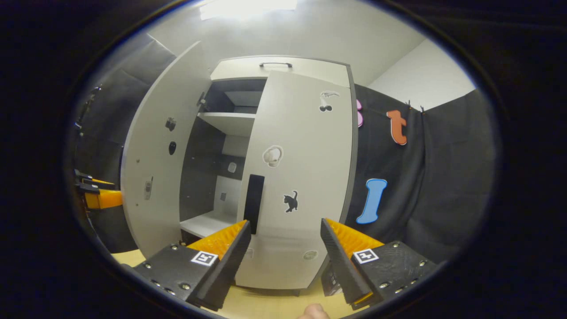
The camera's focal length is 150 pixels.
Looking at the shelves at column 230, row 121 and pixel column 266, row 191, the one further back is the shelves at column 230, row 121.
The photo places pixel column 230, row 131 at a depth of 0.572 m.
Pixel column 234, row 149 appears at a camera distance of 0.634 m.
Depth-wise, of pixel column 285, row 69 and pixel column 387, row 188, the nearer is pixel column 285, row 69.
Of the pair pixel column 193, row 228 and pixel column 287, row 259, the one farther out is pixel column 193, row 228.
